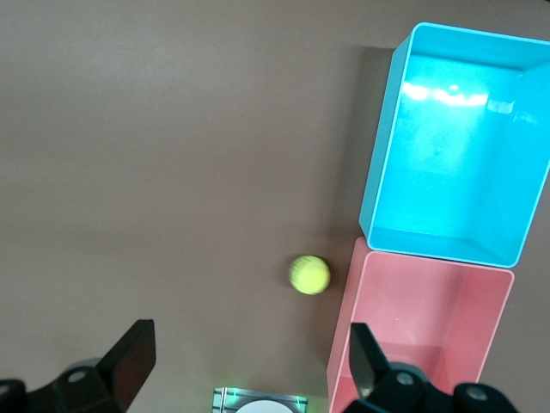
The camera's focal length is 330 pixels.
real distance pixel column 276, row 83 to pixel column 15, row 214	20.7in
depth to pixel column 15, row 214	23.6in
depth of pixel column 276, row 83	21.5in
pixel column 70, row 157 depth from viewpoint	22.7in
